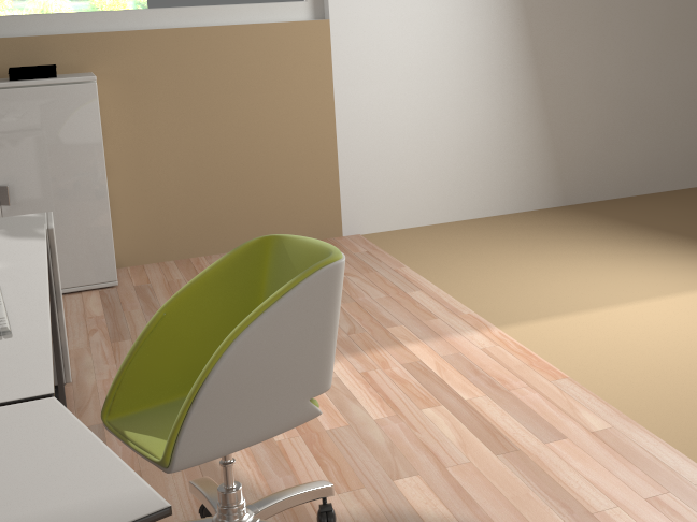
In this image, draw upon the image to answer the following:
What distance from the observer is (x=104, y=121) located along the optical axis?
5184 mm

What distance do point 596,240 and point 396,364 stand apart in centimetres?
206

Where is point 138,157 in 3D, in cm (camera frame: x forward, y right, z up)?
(529, -116, 58)

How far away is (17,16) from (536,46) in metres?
3.05

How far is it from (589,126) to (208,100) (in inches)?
98.7

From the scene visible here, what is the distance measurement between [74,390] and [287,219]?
6.98ft

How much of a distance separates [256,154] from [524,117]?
5.72 ft

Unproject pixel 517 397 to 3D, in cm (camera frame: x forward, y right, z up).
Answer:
(338, 60, -48)

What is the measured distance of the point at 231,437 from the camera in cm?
220

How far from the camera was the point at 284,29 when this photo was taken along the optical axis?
5343 millimetres

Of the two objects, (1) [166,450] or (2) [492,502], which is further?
(2) [492,502]

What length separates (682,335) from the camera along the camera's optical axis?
3.83 m

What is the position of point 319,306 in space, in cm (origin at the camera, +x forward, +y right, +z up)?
(229, -7, -11)

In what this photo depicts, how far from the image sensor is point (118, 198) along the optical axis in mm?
5310

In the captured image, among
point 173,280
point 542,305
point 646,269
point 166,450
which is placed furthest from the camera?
point 173,280

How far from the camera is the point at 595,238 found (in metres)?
5.35

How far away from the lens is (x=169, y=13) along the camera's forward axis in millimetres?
5227

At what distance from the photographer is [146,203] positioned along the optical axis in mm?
5363

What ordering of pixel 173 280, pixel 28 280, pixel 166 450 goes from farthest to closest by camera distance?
pixel 173 280 > pixel 28 280 > pixel 166 450

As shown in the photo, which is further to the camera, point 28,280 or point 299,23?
point 299,23

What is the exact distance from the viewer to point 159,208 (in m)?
5.39

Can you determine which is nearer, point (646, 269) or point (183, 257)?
point (646, 269)

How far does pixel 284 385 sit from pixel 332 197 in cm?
348
